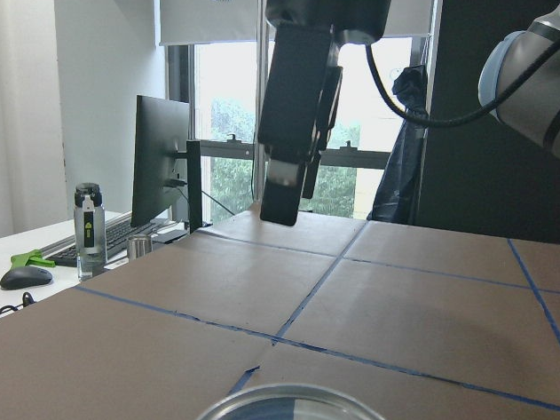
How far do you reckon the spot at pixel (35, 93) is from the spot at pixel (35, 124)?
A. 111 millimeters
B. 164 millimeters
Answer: B
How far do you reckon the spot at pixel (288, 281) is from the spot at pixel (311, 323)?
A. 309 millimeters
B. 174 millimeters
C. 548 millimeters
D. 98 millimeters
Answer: B
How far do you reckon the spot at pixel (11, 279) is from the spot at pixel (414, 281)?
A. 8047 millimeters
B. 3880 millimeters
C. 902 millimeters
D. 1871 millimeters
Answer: C
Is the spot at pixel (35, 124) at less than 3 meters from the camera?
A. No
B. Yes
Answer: B
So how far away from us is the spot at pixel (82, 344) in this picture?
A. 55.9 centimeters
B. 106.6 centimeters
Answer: A
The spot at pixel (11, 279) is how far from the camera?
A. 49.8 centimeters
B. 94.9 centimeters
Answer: B
